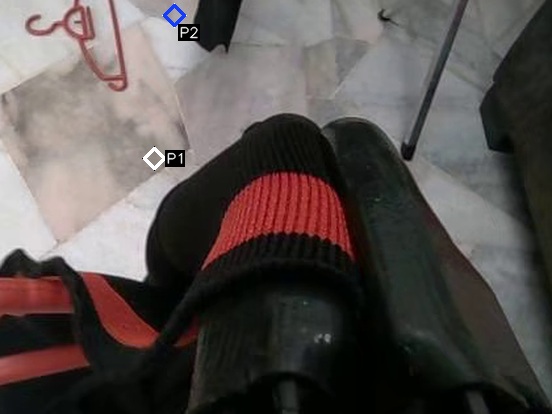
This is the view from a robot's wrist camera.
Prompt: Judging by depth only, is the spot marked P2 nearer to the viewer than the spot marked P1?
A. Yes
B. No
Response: B

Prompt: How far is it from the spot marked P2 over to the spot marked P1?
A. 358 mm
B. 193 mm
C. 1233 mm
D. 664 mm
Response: A

